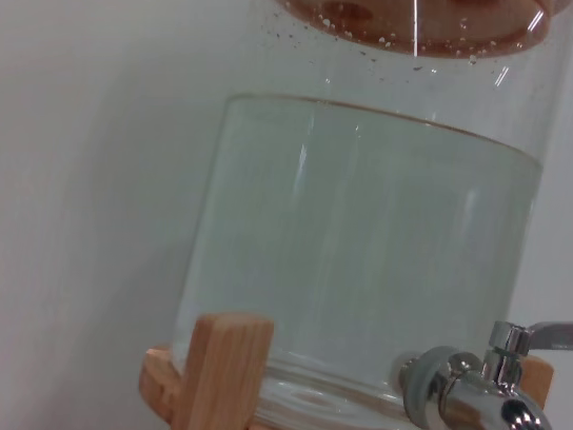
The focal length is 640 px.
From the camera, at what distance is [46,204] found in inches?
15.17

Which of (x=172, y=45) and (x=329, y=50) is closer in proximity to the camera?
(x=329, y=50)

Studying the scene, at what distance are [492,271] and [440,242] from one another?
0.029m

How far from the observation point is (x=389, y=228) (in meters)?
0.247

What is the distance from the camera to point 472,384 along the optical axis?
233 millimetres

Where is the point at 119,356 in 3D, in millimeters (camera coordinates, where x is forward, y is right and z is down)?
(414, -108, 92)

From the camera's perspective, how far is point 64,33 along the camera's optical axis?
0.378 m

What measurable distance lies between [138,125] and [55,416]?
0.190 m

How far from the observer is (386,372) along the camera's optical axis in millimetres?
254

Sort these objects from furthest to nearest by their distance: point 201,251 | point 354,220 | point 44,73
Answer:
point 44,73
point 201,251
point 354,220

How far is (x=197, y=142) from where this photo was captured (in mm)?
415

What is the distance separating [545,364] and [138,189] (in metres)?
0.251

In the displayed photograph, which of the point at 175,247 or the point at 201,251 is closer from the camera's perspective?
the point at 201,251

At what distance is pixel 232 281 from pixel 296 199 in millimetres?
45

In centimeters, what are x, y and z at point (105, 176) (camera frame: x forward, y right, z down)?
(39.6, -11.2, -2.4)

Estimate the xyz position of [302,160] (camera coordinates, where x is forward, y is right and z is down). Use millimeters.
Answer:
(251, 6, -21)

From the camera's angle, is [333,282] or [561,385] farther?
[561,385]

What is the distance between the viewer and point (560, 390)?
62.9 cm

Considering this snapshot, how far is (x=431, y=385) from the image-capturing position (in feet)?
0.791

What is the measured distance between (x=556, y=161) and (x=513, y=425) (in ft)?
1.365

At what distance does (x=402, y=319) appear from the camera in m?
0.251

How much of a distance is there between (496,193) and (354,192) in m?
0.058

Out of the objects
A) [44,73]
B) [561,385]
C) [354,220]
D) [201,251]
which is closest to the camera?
[354,220]
